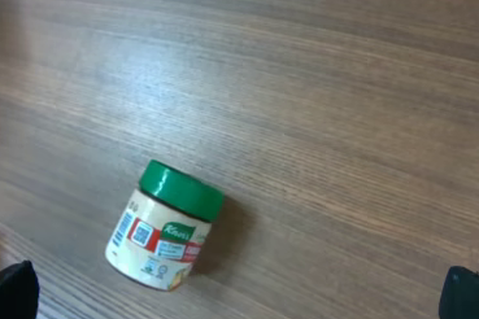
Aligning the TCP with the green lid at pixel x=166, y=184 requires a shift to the left.
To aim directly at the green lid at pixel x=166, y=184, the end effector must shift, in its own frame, down.
